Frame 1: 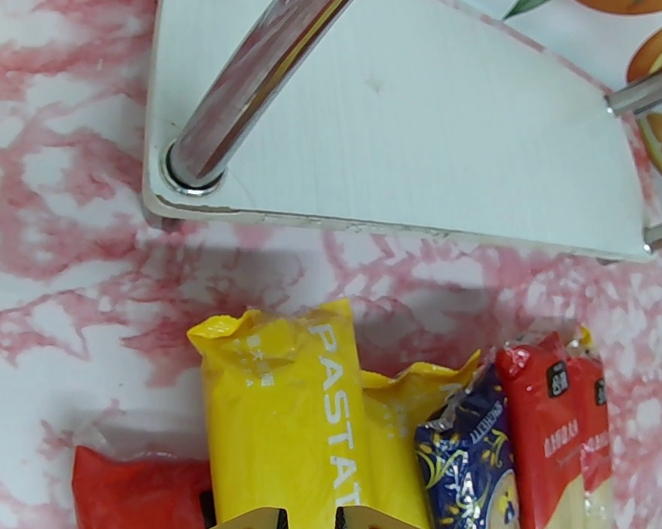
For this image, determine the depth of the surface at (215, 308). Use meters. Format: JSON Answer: {"estimate_m": 0.274}
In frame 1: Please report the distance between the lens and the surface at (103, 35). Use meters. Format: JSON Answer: {"estimate_m": 0.275}
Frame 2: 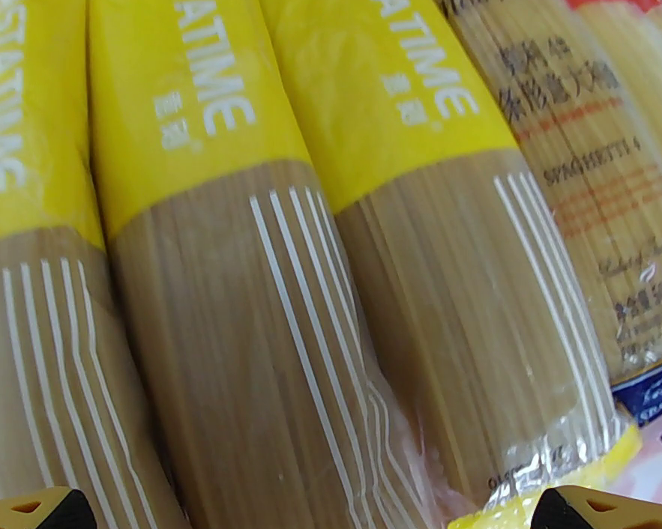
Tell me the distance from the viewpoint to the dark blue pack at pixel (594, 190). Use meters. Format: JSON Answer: {"estimate_m": 0.170}
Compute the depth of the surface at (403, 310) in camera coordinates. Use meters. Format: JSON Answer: {"estimate_m": 0.151}
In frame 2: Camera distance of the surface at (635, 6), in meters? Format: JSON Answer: {"estimate_m": 0.213}
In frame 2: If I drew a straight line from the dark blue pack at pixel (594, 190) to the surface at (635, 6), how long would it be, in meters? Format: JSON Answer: {"estimate_m": 0.146}
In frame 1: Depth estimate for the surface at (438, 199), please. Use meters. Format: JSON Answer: {"estimate_m": 0.289}
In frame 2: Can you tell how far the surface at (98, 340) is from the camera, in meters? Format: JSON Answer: {"estimate_m": 0.126}
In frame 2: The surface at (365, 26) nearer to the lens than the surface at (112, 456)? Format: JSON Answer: {"estimate": false}
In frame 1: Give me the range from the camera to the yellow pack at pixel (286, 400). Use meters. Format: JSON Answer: {"estimate_m": 0.205}
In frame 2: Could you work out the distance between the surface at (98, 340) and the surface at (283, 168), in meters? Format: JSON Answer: {"estimate_m": 0.072}
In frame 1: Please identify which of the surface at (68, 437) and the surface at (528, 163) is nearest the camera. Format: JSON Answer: {"estimate": "surface at (68, 437)"}
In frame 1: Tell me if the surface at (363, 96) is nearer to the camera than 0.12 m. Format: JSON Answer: {"estimate": false}
